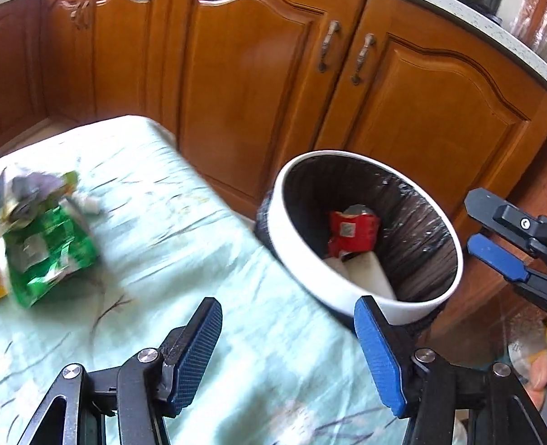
(1) The surface at <299, 159> and the surface at <308, 342>: distance? Tell me briefly.
Solution: Roughly 0.17 m.
(2) what is distance of the surface at <299, 159> to the camera
Tell me briefly.
Solution: Maybe 0.27 m.
(3) Please estimate how far the surface at <478, 211> lies from the surface at <176, 18>. Tell me briefly.
Solution: My estimate is 0.73 m.
(4) Which has the lower depth value, the surface at <176, 18> or the surface at <396, 203>? Tell me briefly.
Solution: Should be the surface at <396, 203>.
(5) Need depth of the surface at <478, 211> from the camera. Tell me briefly.
Solution: I'd estimate 0.10 m.
(6) Can you estimate how far the surface at <195, 88> is from the surface at <396, 203>? Tell me briefly.
Solution: Just about 0.57 m.
(7) What's the camera-distance offset of the surface at <308, 342> beyond the surface at <408, 358>? Tell me briefly.
Solution: The gap is 0.10 m.
